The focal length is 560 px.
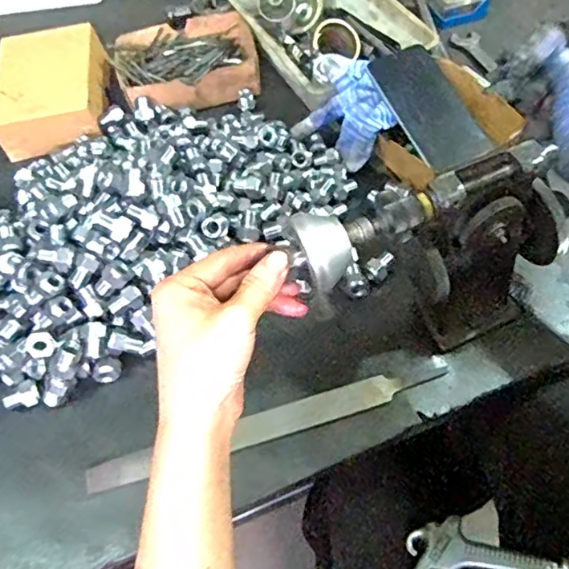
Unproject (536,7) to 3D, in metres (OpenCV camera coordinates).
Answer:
(0.359, -0.394, 0.750)

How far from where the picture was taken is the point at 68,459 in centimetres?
47.3

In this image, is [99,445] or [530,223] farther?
[99,445]

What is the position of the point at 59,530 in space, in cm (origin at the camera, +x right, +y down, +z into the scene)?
(-17.2, 18.7, 45.1)

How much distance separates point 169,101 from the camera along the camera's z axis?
26.51 inches

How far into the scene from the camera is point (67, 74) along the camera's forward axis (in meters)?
0.66

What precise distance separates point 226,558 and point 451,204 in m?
0.25

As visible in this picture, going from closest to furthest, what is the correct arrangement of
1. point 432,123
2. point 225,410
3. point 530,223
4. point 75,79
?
point 225,410 → point 530,223 → point 432,123 → point 75,79

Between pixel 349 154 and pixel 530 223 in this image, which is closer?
pixel 530 223

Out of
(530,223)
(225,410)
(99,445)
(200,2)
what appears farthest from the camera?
(200,2)

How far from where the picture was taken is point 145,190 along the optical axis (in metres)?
0.51

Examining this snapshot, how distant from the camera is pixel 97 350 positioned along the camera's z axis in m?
0.49

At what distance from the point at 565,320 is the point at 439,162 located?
0.646 ft

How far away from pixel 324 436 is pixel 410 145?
309 millimetres

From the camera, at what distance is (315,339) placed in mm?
507

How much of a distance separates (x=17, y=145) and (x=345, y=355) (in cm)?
46.3

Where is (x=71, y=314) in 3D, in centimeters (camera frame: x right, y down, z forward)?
(-18.4, 2.5, 49.4)

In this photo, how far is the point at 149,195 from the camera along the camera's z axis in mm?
510

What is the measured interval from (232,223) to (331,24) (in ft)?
1.04

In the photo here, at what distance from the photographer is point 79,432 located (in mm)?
483

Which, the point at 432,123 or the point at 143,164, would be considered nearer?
the point at 143,164

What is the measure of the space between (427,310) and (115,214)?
0.29m

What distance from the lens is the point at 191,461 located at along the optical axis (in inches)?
11.69
